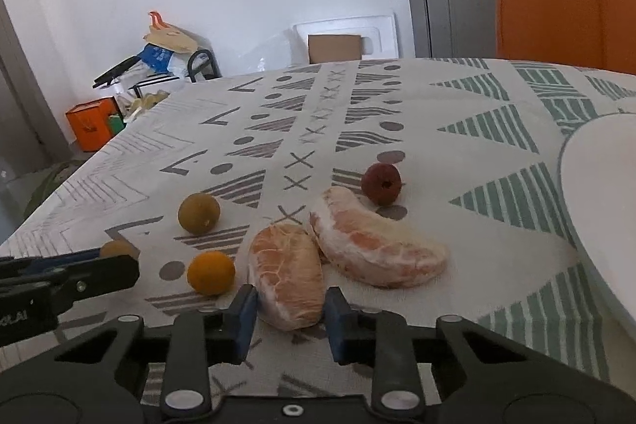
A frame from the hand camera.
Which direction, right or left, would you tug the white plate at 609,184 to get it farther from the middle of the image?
right

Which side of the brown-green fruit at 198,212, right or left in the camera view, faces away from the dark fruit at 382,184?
left

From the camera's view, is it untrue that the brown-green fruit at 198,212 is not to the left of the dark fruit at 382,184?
yes

